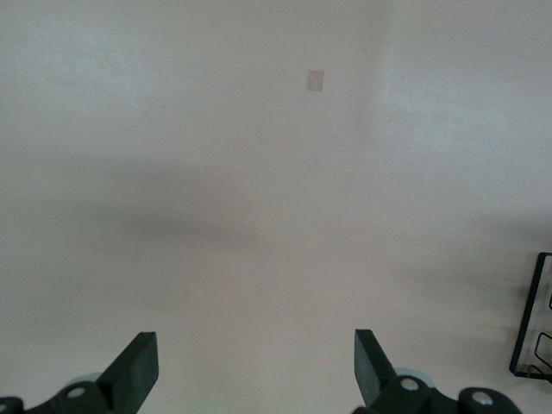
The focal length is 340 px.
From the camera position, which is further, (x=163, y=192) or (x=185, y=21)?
(x=163, y=192)

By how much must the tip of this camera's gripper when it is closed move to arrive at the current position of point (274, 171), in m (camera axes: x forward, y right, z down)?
(0.363, 0.004, -0.125)

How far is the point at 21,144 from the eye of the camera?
0.54 meters

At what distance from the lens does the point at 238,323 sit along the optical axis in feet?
1.94

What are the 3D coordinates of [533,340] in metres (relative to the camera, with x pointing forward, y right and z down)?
(0.564, 0.433, 0.220)

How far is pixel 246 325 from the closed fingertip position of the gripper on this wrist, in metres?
0.45

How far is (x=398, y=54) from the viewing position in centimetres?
48.1

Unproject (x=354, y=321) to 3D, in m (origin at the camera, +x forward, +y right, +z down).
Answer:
(0.580, 0.133, 0.192)

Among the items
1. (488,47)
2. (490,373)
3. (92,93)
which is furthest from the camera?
(490,373)

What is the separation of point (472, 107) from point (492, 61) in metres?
0.07

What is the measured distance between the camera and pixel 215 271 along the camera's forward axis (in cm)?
57.1

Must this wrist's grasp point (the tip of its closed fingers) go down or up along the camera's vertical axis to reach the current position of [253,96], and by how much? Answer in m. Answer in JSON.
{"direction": "up", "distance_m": 0.235}

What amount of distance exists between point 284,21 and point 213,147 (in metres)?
0.21

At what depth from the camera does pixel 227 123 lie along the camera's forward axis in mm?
514

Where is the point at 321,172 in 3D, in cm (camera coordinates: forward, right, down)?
(52.5, 6.7, -5.9)

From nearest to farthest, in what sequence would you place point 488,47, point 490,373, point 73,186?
point 488,47, point 73,186, point 490,373

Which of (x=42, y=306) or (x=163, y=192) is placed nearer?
(x=163, y=192)

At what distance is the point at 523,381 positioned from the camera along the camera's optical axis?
1.941 feet

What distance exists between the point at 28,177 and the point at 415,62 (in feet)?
2.09

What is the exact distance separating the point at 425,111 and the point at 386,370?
0.47 m

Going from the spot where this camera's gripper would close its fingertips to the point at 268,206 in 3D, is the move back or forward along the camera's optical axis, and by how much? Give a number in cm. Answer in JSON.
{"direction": "forward", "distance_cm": 37.6}

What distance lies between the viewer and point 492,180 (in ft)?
1.69

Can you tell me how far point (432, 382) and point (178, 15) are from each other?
2.431ft

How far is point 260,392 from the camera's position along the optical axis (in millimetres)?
621

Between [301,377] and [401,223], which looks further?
[301,377]

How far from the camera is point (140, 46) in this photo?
49.4 cm

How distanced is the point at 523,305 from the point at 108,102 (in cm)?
75.5
